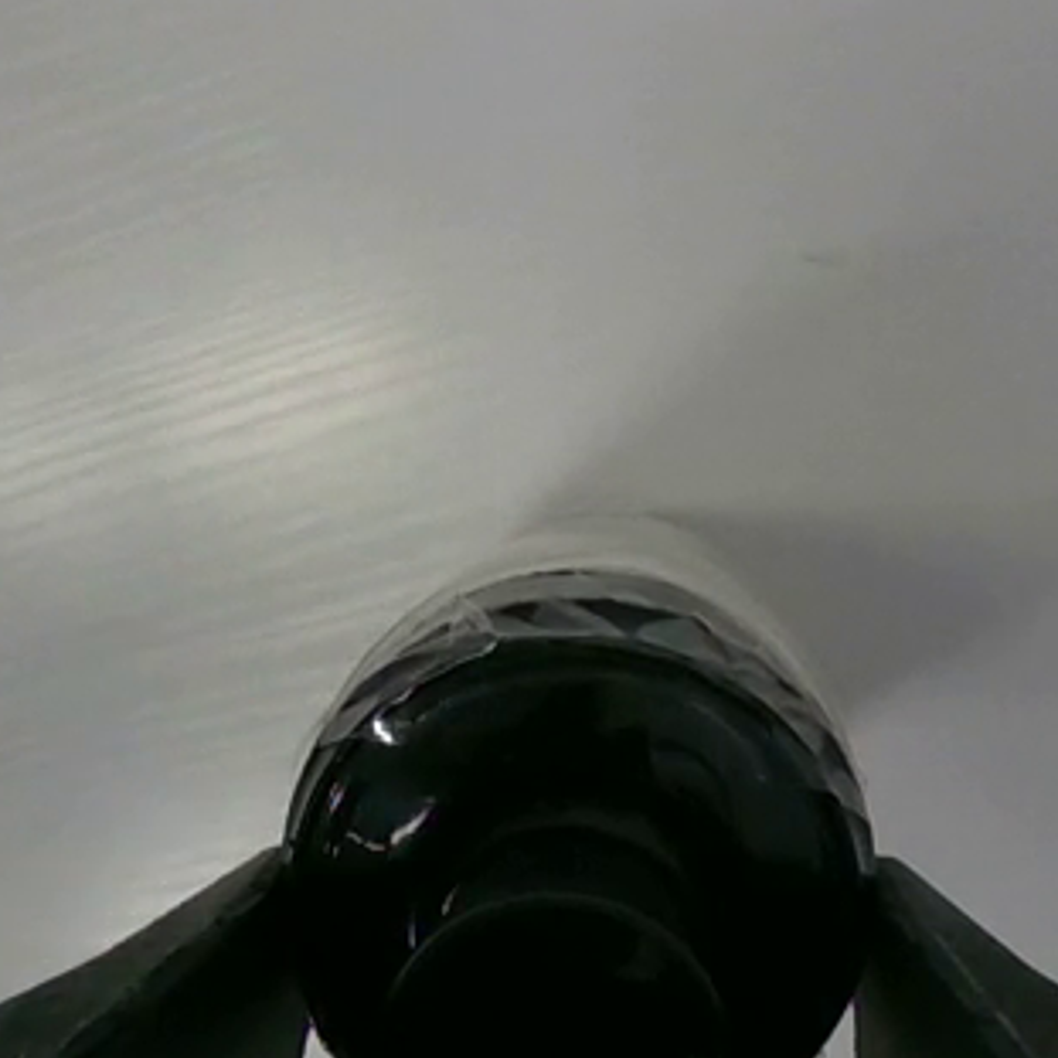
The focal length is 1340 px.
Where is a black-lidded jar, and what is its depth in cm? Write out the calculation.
Location: (569, 760)
Endpoints: (334, 1052), (816, 702)
Size in the image = √((816 − 334)² + (1052 − 702)²) = 596 px
Physical size ≈ 5.9 cm
Distance = focal length × physical size ÷ size in the image = 1340 × 5.9 ÷ 596 = 13.3 cm
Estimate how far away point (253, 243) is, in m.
0.236
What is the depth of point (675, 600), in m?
0.144
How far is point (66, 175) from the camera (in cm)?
23.6
